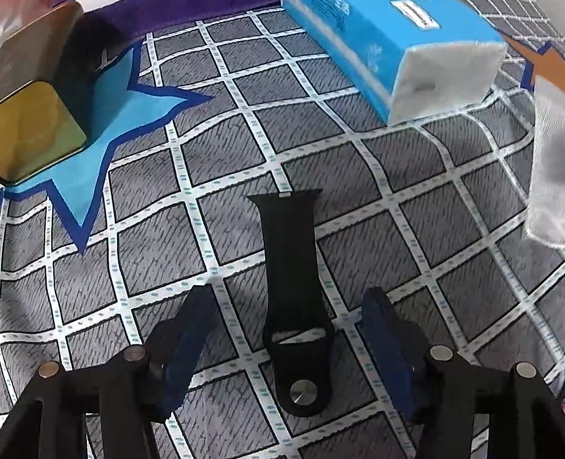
Q1. the depth at the checked bedspread @ (418,227) (centimeters)? Reply in plain English.
A1. Looks like 13.4 cm.

Q2. Let me check the distance from the black watch strap @ (295,298) to the blue tissue pack @ (385,16). [centimeters] Reply in plain English.
A2. Straight line: 13.8 cm.

Q3. What distance is the blue tissue pack @ (385,16) from the camera at (centimeters)? Reply in plain English.
A3. Maybe 11.7 cm.

Q4. Please estimate how far the checked bedspread @ (418,227) lies from the spot at (523,80). [centimeters] Reply in plain English.
A4. The distance is about 18.6 cm.

Q5. How far off is the bubble wrap @ (552,200) from whoever took this picture (centimeters)? Reply in plain English.
A5. Maybe 11.1 cm.

Q6. what's the real distance the bubble wrap @ (552,200) to the spot at (75,324)
[centimeters] Reply in plain English.
A6. Looks like 24.1 cm.

Q7. the depth at the black watch strap @ (295,298) (centimeters)? Reply in plain English.
A7. I'd say 12.2 cm.

